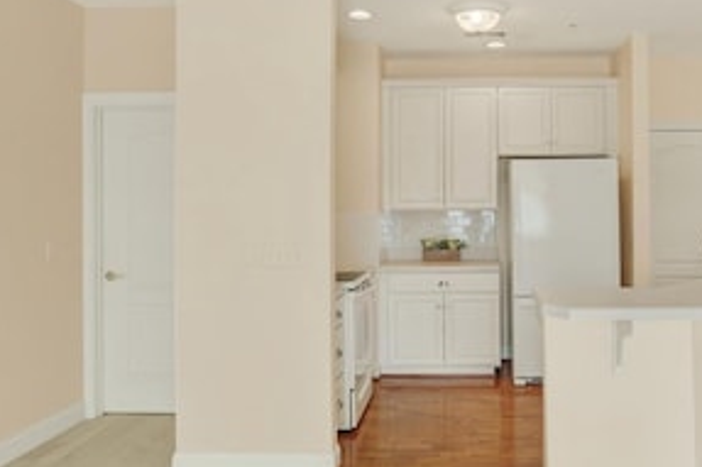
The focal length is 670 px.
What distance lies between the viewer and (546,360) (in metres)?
2.28

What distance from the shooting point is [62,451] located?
4.00 meters

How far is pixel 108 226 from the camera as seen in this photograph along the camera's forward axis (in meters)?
4.49

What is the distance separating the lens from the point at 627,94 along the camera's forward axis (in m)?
4.73

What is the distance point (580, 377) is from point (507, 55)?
12.0 ft

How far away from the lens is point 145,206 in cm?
445

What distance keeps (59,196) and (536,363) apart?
130 inches

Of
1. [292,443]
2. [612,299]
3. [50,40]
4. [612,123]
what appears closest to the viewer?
[612,299]

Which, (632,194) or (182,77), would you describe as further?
(632,194)

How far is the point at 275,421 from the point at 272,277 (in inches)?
27.3

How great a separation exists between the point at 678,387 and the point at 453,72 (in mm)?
3766

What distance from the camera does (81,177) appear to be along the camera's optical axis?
14.5ft

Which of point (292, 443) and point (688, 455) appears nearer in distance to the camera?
point (688, 455)

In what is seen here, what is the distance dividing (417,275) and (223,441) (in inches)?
83.0

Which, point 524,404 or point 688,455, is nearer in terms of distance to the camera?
point 688,455

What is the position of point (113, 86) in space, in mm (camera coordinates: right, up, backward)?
(-1422, 925, -4432)

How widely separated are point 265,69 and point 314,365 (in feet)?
4.77

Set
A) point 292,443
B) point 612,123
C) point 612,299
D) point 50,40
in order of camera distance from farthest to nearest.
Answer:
point 612,123 > point 50,40 > point 292,443 > point 612,299

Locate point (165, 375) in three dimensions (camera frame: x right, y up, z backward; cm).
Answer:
(-111, -87, -450)

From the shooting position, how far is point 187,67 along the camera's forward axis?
342cm

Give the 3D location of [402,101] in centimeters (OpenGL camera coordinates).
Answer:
(44, 106, -531)

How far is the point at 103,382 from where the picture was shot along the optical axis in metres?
4.57

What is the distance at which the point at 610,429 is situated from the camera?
7.46 feet
